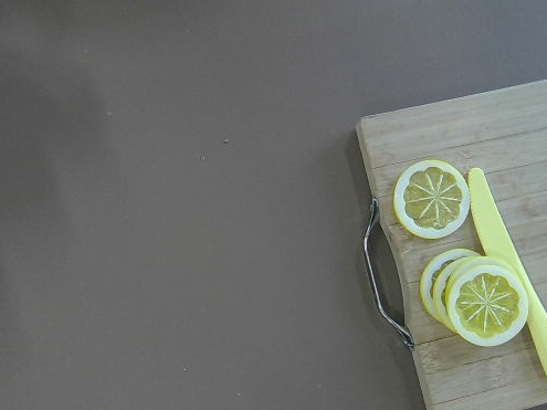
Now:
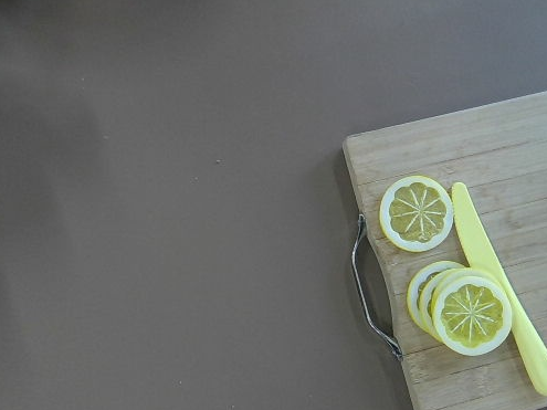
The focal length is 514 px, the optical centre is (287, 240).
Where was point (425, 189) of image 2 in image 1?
[442, 174]
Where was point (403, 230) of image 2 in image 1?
[418, 216]
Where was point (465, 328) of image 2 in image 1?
[480, 318]
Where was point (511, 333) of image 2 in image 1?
[526, 324]
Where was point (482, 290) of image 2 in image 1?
[498, 279]
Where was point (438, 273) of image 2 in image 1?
[453, 261]
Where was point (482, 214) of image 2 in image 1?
[499, 201]
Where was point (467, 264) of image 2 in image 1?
[483, 253]
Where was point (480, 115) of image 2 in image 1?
[499, 98]
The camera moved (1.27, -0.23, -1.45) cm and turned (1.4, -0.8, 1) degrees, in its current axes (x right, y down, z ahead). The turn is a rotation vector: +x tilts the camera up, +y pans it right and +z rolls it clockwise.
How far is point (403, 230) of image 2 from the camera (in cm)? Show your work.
Same point in image 1: (418, 216)
Lens distortion: small
With the camera's turn undone = (418, 216) rotated by (-1.4, 0.8, -1) degrees = (425, 226)
Disparity in x = 425 - 403 = 22 px
Pixels from centre = 425 - 287 = 138 px
Depth = (focal length * move right - pixels from centre * move ahead) / disparity = (514 * 1.27 - 138 * (-1.45)) / 22 = (652.78 - (-200.1)) / 22 = 852.88 / 22 = 38.8 cm
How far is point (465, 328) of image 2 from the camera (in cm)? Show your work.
Same point in image 1: (480, 318)
Lens distortion: small
With the camera's turn undone = (480, 318) rotated by (-1.4, 0.8, -1) degrees = (490, 328)
Disparity in x = 490 - 465 = 25 px
Pixels from centre = 490 - 287 = 203 px
Depth = (focal length * move right - pixels from centre * move ahead) / disparity = (514 * 1.27 - 203 * (-1.45)) / 25 = (652.78 - (-294.35)) / 25 = 947.13 / 25 = 37.9 cm
